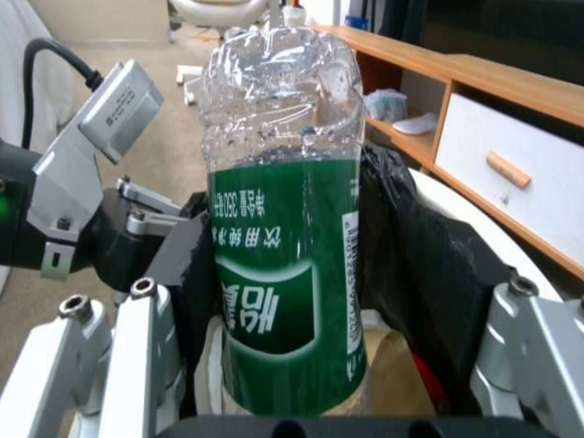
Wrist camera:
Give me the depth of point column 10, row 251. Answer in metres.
0.153 metres or so.
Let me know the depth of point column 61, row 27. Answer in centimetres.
Depth: 261.1 centimetres.
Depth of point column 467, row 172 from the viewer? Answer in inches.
36.4 inches, roughly.
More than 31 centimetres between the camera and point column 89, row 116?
No
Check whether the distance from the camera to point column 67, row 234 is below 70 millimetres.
No
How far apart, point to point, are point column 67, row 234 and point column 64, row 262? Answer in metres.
Just about 0.013 metres.
